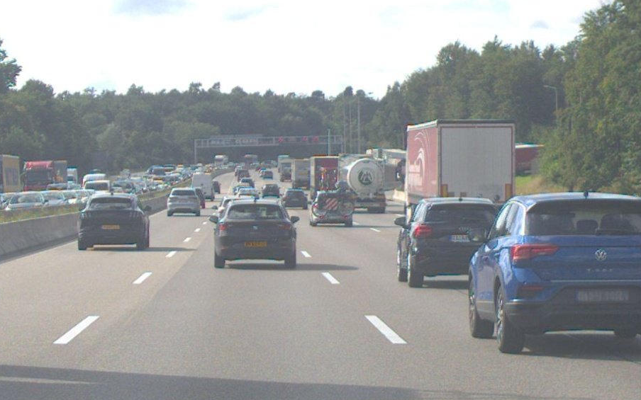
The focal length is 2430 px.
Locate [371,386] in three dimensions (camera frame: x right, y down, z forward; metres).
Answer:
(0.40, 1.48, 19.40)

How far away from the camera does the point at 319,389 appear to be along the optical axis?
1910cm

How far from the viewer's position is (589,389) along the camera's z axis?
62.6 ft

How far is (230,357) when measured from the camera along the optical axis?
22.9 meters

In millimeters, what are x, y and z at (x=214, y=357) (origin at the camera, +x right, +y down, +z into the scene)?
(-999, 1483, 22906)

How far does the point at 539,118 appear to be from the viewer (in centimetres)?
7869

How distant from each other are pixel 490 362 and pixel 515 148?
5696cm

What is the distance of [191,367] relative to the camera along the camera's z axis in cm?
2143

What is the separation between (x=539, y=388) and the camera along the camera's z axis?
62.7 feet

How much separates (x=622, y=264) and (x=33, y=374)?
17.4 ft

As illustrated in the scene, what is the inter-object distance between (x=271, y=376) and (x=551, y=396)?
9.51ft

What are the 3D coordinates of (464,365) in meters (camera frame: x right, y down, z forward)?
(1.29, 1.48, 21.80)

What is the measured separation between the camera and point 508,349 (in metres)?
24.1

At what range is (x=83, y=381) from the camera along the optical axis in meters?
19.8

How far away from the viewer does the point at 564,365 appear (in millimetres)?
21775
